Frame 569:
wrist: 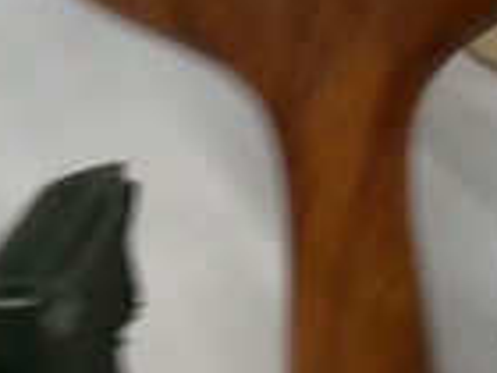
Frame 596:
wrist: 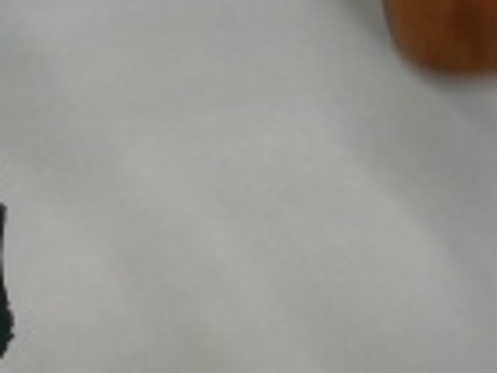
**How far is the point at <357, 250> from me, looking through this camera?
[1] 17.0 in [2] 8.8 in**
[2] 8.8 in

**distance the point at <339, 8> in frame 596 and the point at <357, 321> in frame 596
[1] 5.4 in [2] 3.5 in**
[1] 5.4 in

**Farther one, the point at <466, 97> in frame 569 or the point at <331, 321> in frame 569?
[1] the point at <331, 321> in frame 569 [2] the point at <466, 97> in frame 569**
[2] the point at <466, 97> in frame 569

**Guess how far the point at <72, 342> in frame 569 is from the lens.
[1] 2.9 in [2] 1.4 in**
[1] 2.9 in

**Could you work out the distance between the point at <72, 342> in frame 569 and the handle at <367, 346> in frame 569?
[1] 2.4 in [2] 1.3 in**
[2] 1.3 in

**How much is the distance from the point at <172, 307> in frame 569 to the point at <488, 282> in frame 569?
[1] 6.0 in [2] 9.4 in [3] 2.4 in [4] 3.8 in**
[4] 3.8 in

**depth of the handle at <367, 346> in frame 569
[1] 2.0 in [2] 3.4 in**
[2] 3.4 in

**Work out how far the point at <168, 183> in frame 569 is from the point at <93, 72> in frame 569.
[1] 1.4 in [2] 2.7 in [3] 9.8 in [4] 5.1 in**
[2] 2.7 in

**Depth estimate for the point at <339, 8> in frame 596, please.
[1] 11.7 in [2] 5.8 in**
[1] 11.7 in

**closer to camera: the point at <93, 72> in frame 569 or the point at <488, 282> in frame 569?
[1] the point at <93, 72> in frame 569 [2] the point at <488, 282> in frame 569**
[2] the point at <488, 282> in frame 569

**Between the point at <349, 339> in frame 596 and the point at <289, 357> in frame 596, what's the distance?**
0.7 in.

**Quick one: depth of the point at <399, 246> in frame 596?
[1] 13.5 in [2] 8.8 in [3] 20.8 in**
[2] 8.8 in

